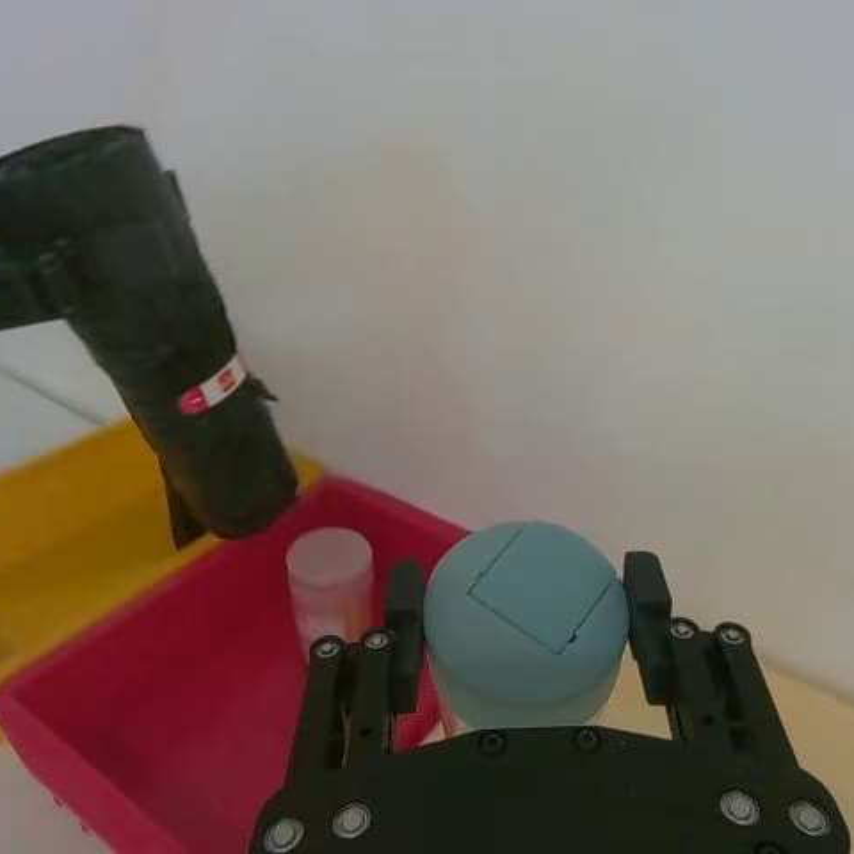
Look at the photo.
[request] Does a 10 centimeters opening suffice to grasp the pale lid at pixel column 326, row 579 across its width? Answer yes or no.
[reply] Yes
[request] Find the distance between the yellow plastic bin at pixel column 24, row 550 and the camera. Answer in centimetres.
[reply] 49
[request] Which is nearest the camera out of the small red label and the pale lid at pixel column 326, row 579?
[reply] small red label
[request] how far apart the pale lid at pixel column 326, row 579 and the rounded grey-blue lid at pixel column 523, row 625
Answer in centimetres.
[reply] 26
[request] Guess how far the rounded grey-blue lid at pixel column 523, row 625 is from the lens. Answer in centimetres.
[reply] 15
